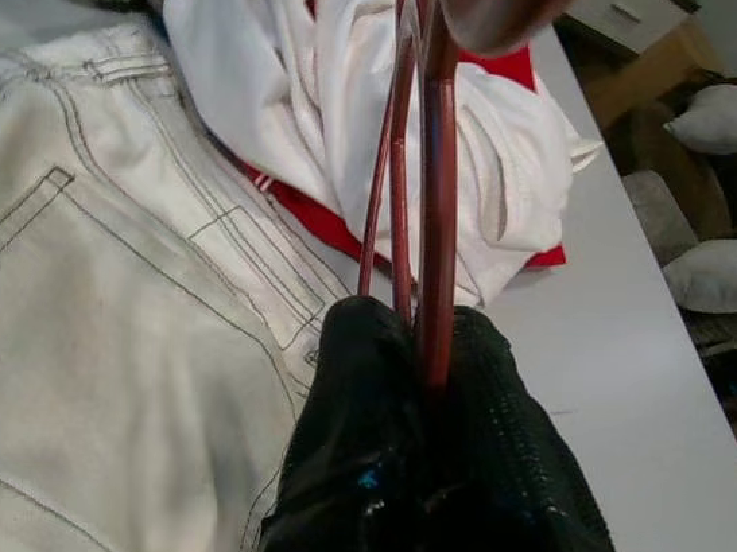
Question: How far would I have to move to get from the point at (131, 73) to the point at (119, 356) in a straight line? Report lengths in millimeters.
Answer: 176 millimetres.

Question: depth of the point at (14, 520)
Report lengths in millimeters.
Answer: 151 millimetres.

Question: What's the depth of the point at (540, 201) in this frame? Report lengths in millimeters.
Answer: 354 millimetres.

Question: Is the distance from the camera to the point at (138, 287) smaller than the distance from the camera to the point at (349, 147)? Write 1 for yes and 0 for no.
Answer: 1

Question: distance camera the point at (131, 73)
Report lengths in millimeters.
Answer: 297 millimetres.

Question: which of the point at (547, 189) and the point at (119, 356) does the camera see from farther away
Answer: The point at (547, 189).

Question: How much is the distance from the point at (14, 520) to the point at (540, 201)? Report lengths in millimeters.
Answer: 314 millimetres.

